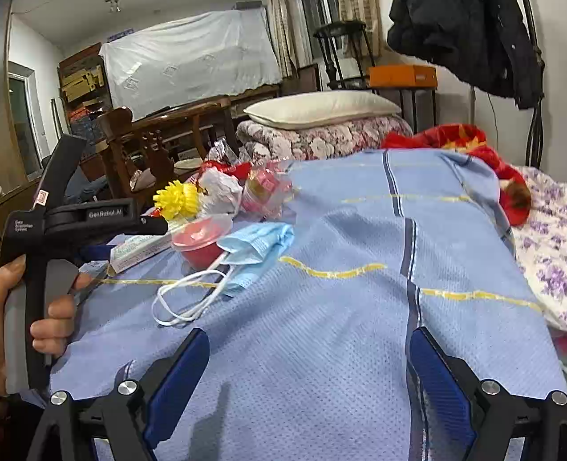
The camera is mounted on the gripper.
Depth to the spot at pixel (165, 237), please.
Maybe 28.1 cm.
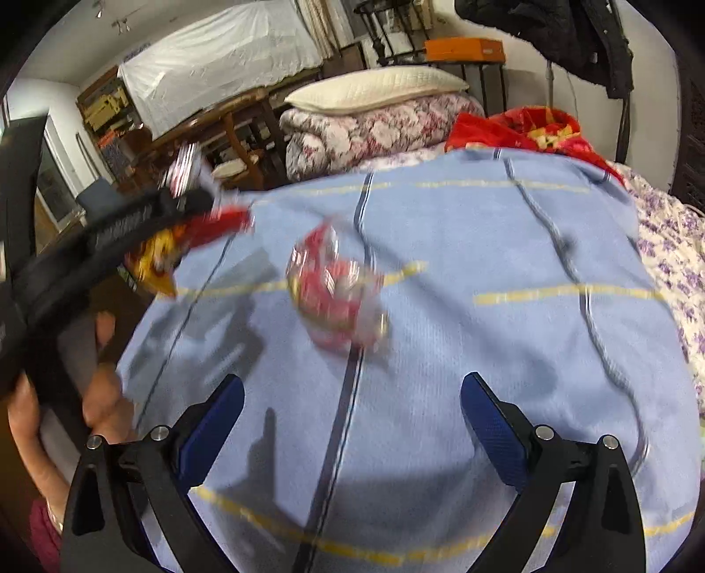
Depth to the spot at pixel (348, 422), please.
Maybe 12.3 cm.
